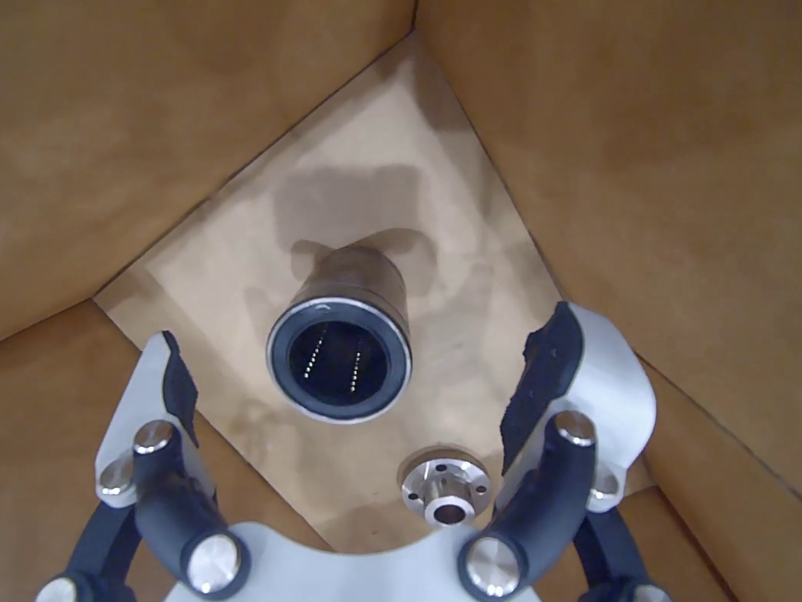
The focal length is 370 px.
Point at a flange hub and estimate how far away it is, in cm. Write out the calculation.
Pixel: (443, 495)
Opposite edges: (401, 491), (490, 480)
Size in the image = √((490 - 401)² + (491 - 480)²) = 90 px
Actual size ≈ 5.5 cm
Distance = focal length · actual size / size in the image = 370 · 5.5 / 90 = 22.6 cm
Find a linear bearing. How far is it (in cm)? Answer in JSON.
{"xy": [342, 360], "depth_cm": 13.5}
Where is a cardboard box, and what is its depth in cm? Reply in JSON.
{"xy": [618, 113], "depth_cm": 6.2}
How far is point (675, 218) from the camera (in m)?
0.064
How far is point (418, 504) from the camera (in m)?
0.231
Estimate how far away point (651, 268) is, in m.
0.083
